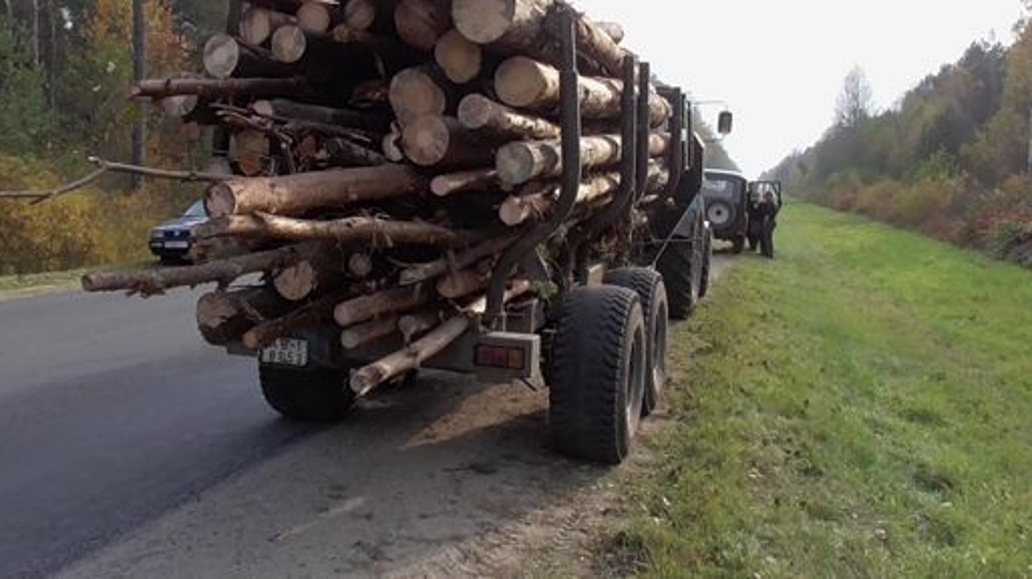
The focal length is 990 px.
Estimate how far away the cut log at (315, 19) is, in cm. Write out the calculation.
Edges: (295, 18), (331, 19)
Real size ≈ 18.1 cm
Size in the image = √((331 − 295)² + (19 − 18)²) = 36 px
Distance = focal length × real size / size in the image = 990 × 18.1 / 36 = 497.8 cm
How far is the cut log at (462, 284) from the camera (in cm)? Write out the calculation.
Edges: (439, 293), (486, 274)
Real size ≈ 26.6 cm
Size in the image = √((486 − 439)² + (293 − 274)²) = 51 px
Distance = focal length × real size / size in the image = 990 × 26.6 / 51 = 516.4 cm
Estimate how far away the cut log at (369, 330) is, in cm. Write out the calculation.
Edges: (340, 341), (398, 320)
Real size ≈ 31.5 cm
Size in the image = √((398 − 340)² + (341 − 320)²) = 62 px
Distance = focal length × real size / size in the image = 990 × 31.5 / 62 = 503.0 cm
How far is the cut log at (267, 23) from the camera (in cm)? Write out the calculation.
Edges: (239, 21), (293, 21)
Real size ≈ 27.7 cm
Size in the image = 293 − 239 = 54 px
Distance = focal length × real size / size in the image = 990 × 27.7 / 54 = 507.8 cm
